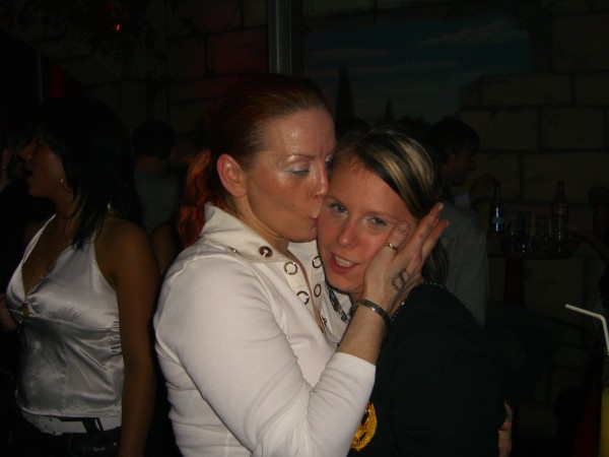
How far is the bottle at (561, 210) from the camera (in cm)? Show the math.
Edge pixels: (560, 180), (560, 248)
Real span ≈ 31.1 cm
Span in the image = 248 - 180 = 68 px
Focal length ≈ 670 px
Depth = focal length × real span / span in the image = 670 × 31.1 / 68 = 306.4 cm
